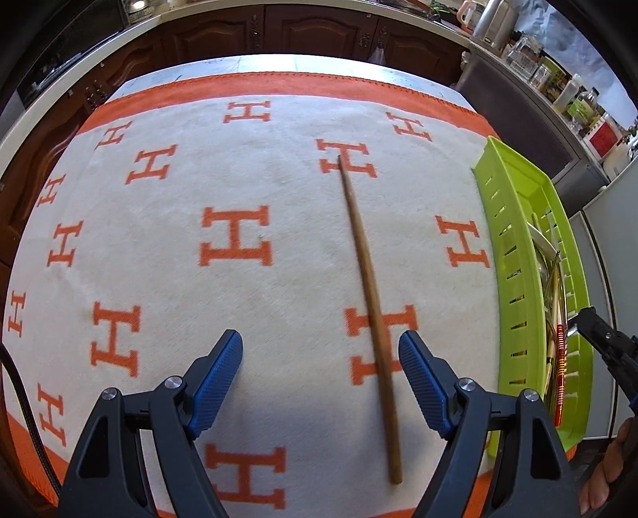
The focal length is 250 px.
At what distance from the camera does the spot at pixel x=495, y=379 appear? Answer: about 134 mm
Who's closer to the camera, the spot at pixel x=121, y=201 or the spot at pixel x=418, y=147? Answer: the spot at pixel x=121, y=201
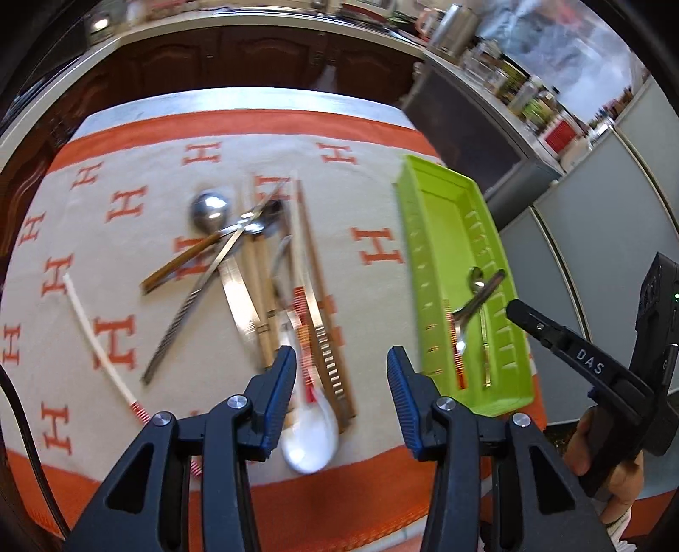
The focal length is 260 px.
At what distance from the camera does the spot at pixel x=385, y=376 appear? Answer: about 210 mm
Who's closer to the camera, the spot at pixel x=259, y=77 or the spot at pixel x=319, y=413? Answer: the spot at pixel x=319, y=413
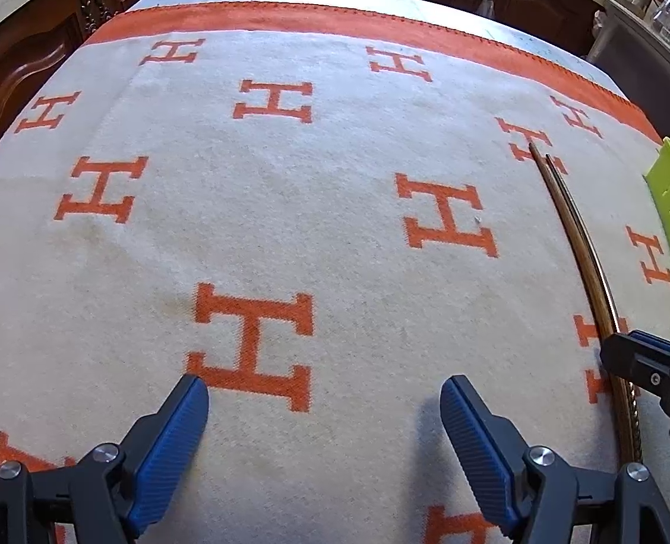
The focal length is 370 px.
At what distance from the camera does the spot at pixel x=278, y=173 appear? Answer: about 170 mm
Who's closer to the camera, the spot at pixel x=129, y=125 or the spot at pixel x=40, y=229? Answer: the spot at pixel x=40, y=229
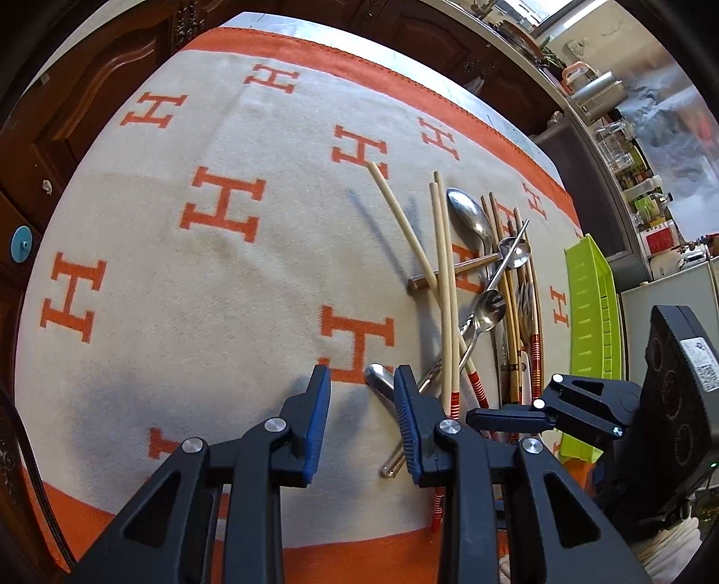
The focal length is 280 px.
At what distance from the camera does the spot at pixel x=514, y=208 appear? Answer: about 267 mm
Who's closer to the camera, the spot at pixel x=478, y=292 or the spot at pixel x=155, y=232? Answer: the spot at pixel x=155, y=232
